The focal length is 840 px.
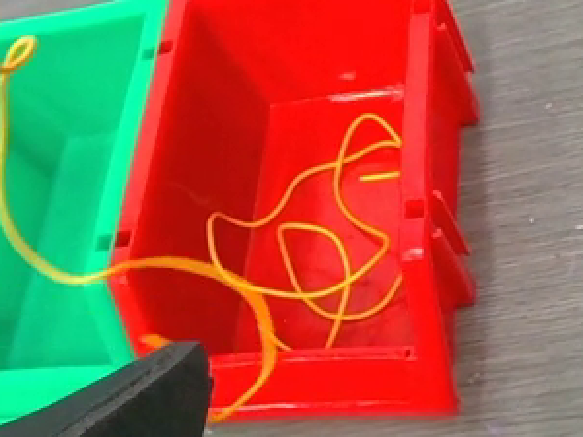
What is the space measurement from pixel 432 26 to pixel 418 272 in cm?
10.0

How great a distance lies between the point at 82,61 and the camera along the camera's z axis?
426mm

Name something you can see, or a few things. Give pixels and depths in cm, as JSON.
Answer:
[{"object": "green bin", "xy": [51, 28], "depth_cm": 41.2}]

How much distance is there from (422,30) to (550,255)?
0.342ft

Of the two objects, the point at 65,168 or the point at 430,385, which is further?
the point at 65,168

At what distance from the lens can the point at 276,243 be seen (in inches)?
15.39

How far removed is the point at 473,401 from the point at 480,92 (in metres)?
0.15

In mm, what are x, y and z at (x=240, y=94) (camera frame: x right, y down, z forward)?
(-21, -57, 407)

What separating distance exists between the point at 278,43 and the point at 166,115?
0.226ft

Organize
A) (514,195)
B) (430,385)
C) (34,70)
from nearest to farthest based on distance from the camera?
(430,385), (514,195), (34,70)

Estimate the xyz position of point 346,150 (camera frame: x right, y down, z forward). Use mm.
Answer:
(28, -32, 401)

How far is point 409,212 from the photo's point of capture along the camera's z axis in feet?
0.93

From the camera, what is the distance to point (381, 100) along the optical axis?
40.7cm

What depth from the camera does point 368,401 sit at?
0.993 feet

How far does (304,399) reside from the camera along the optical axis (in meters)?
0.31

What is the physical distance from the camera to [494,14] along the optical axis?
0.41 metres

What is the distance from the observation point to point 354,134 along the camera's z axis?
40.3 centimetres

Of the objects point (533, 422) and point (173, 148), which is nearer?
point (533, 422)
